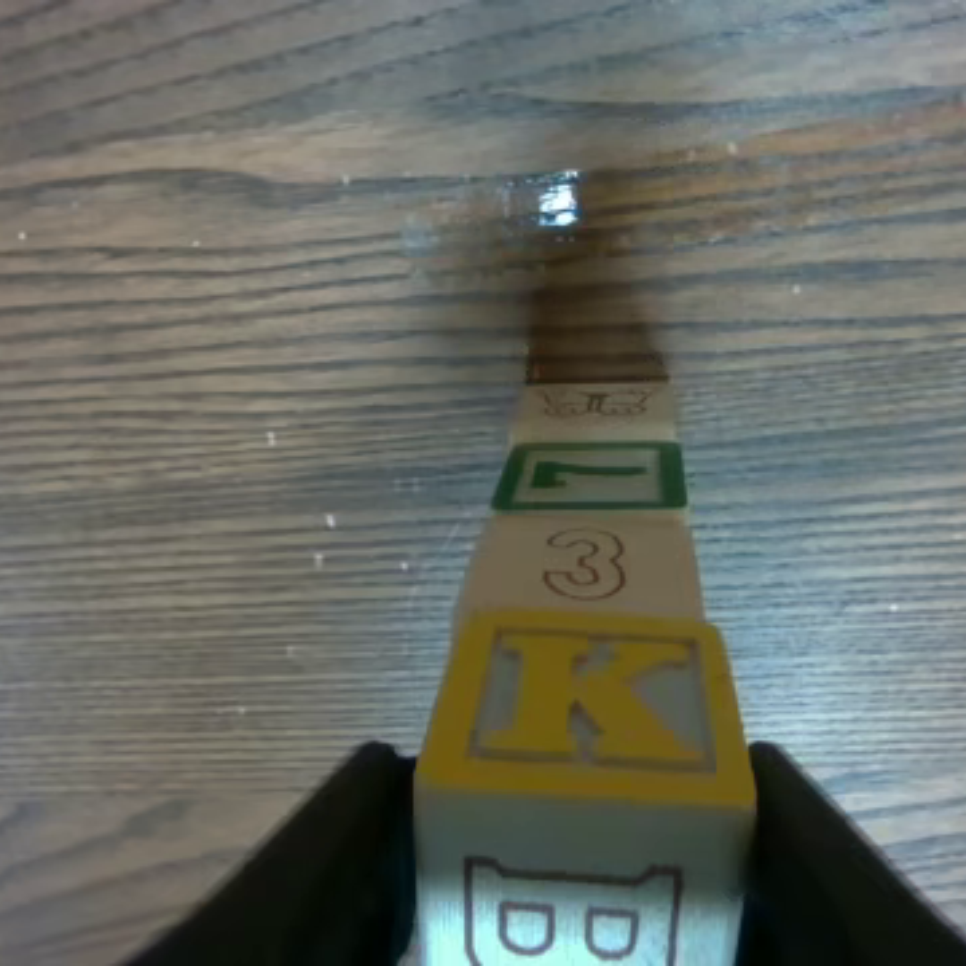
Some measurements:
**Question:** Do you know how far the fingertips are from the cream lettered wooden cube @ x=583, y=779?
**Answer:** 21 mm

